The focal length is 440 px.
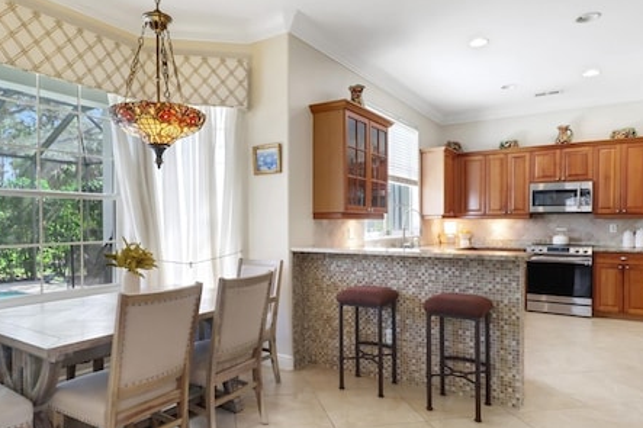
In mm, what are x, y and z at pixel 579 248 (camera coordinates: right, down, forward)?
(3409, 477, 5803)

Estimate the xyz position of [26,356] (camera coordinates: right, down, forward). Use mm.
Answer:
(-1430, 694, 2055)

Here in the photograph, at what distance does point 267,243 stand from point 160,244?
89 centimetres

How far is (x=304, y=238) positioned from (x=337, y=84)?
1.61m

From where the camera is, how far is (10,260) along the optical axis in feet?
9.63

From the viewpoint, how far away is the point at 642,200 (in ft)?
18.6

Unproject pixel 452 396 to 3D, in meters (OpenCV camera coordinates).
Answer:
(0.95, 1.33, 3.09)

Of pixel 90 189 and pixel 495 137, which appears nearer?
pixel 90 189

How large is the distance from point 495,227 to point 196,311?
5851 mm

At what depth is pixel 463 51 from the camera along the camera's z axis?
175 inches

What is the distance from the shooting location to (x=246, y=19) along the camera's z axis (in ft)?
12.2

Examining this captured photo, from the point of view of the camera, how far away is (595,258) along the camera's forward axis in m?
5.67

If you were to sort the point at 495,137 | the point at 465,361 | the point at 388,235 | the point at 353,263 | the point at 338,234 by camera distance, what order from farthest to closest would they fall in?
the point at 495,137 → the point at 388,235 → the point at 338,234 → the point at 353,263 → the point at 465,361

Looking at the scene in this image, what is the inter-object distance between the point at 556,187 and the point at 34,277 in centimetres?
619

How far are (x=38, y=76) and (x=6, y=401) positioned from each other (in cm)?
224

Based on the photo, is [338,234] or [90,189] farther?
[338,234]

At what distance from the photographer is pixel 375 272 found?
3569 mm

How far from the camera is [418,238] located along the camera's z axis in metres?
6.39

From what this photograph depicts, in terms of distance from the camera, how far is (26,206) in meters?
3.04

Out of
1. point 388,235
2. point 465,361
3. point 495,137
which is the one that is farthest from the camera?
point 495,137

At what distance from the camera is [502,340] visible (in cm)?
301

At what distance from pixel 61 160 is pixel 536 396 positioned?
12.7ft

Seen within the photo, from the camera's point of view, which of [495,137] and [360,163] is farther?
[495,137]
